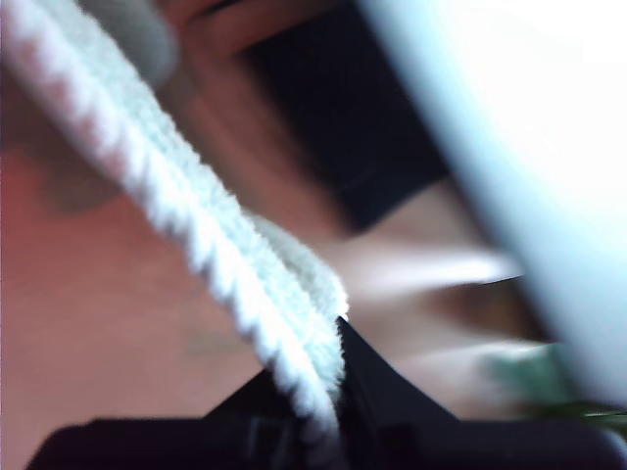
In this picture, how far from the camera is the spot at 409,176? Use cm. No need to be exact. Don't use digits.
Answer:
forty-three centimetres
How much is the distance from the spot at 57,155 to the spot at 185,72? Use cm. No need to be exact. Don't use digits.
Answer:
eleven centimetres
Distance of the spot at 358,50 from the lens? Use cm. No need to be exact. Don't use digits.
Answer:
forty-two centimetres
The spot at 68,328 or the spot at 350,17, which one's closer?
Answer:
the spot at 68,328
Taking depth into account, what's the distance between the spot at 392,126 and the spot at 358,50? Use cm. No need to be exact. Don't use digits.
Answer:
eight centimetres
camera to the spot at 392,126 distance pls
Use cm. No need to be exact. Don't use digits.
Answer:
forty-three centimetres
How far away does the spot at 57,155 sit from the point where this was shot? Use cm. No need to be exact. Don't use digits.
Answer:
thirty centimetres
